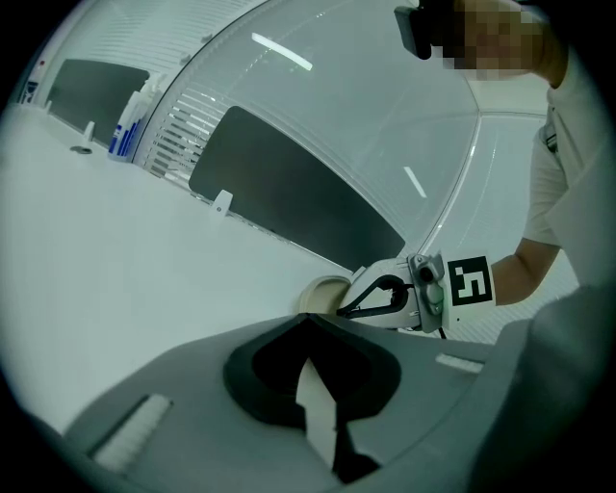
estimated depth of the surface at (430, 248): 0.671 m
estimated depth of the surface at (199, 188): 0.303 m
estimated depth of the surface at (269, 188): 0.355 m
